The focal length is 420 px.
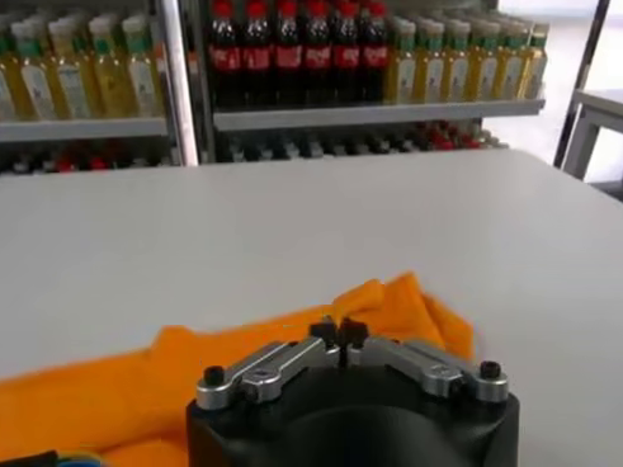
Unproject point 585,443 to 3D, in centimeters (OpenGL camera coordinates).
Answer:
(13.8, -10.5, -20.3)

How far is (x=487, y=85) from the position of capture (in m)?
1.09

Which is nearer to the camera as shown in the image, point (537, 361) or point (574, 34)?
point (537, 361)

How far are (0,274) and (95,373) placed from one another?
15.3cm

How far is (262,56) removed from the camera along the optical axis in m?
0.97

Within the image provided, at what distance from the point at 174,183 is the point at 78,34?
2.237ft

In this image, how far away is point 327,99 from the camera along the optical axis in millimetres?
1053

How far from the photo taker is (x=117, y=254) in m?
0.35

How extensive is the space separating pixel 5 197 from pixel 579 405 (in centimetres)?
53.3

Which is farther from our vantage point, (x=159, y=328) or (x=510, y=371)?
(x=159, y=328)

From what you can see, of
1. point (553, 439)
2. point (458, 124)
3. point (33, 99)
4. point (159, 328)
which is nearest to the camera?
point (553, 439)

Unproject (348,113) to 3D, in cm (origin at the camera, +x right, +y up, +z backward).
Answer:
(9.2, 29.5, -103.9)

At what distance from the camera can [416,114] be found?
107.0 centimetres

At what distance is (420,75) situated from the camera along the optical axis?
3.453ft

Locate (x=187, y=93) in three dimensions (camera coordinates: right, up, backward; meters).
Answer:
(-0.249, 0.281, -0.857)

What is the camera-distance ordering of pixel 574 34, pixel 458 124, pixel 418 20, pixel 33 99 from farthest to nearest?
pixel 574 34, pixel 458 124, pixel 418 20, pixel 33 99

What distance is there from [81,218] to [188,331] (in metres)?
0.21

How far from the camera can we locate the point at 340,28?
98.2cm

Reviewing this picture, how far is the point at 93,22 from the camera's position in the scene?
0.92m

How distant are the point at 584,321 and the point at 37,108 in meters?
1.08

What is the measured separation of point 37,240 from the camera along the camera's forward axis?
0.37 metres

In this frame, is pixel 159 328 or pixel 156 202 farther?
pixel 156 202

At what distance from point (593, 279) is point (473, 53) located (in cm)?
90.2
